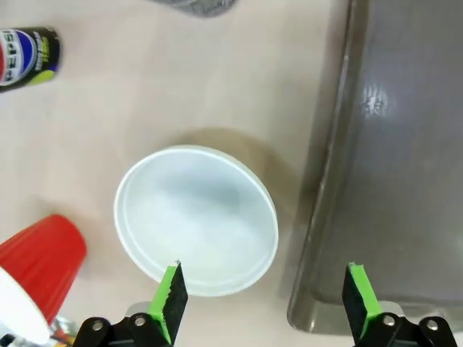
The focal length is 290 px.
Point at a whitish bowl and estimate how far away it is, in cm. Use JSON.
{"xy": [194, 219], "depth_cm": 23.9}
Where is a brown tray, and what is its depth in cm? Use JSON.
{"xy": [418, 153], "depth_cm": 19.6}
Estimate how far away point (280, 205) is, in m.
0.226
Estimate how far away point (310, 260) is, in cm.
23.1
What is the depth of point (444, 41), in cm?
15.8
